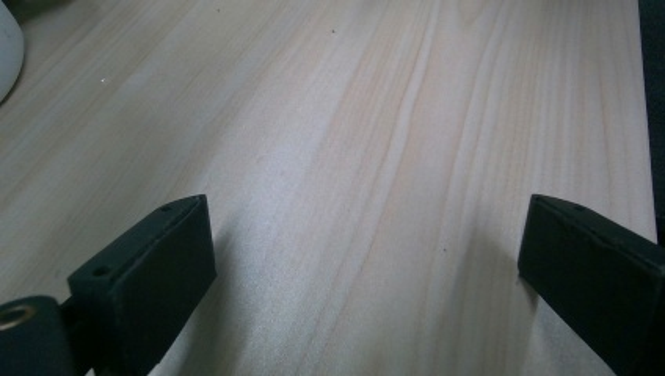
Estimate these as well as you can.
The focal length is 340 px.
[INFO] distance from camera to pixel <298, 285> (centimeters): 10
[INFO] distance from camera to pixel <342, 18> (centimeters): 15
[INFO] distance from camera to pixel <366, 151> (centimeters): 12
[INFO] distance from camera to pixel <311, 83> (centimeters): 13
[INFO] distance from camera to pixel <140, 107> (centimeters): 13
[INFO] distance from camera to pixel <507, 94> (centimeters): 13
